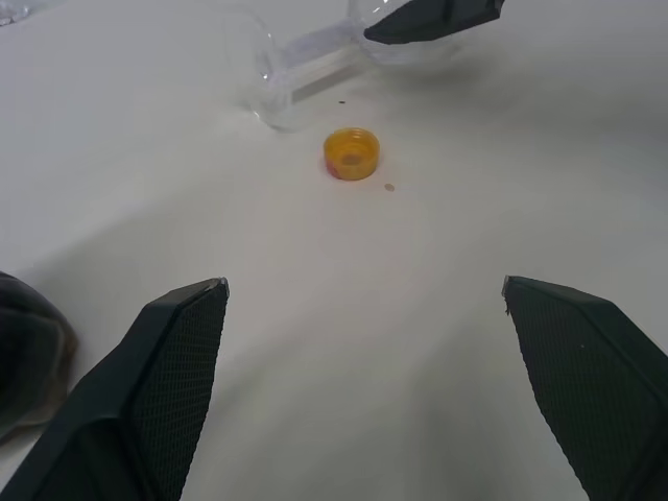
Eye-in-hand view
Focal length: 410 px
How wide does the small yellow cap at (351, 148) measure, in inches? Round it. 1
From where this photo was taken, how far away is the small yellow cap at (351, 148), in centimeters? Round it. 22
